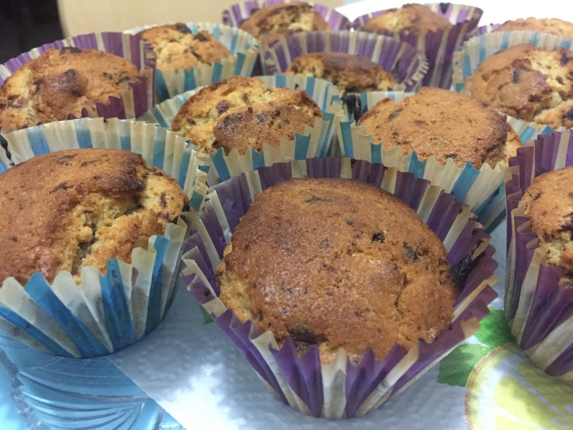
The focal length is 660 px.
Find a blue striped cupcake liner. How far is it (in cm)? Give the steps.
Position in the image: (439, 175)
Edges: (336, 124), (503, 191)
Size in pixels = √((503 − 336)² + (191 − 124)²) = 180 px
Real size ≈ 5.4 cm
Depth = focal length × real size / size in pixels = 660 × 5.4 / 180 = 19.8 cm
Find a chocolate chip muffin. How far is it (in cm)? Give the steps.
Position in the image: (337, 269)
Edges: (228, 246), (458, 293)
Size in pixels = √((458 − 228)² + (293 − 246)²) = 235 px
Real size ≈ 5.7 cm
Depth = focal length × real size / size in pixels = 660 × 5.7 / 235 = 16.0 cm
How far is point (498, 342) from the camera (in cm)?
18.2
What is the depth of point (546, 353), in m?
0.170
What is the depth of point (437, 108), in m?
0.216
